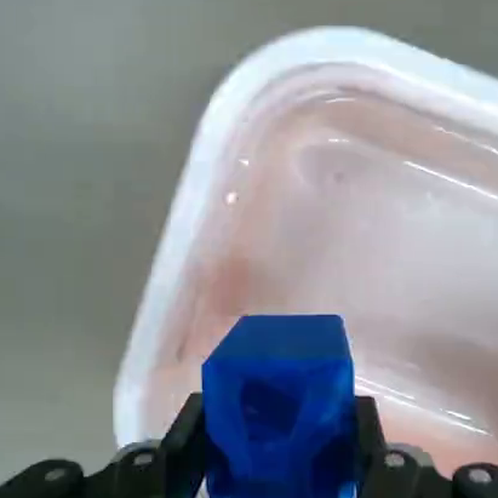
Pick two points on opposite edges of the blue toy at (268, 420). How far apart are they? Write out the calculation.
Physical size ≈ 4.2 cm
Edges: (205, 423), (355, 416)
Size in the image = √((355 − 205)² + (423 − 416)²) = 150 px
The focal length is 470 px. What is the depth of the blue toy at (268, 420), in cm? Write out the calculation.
Depth = focal length × physical size / size in the image = 470 × 4.2 / 150 = 13.2 cm
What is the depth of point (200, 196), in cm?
19.7
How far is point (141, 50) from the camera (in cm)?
31.7
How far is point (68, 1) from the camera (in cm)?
31.3
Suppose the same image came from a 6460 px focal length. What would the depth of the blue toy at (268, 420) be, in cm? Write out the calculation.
Depth = focal length × physical size / size in the image = 6460 × 4.2 / 150 = 180.9 cm
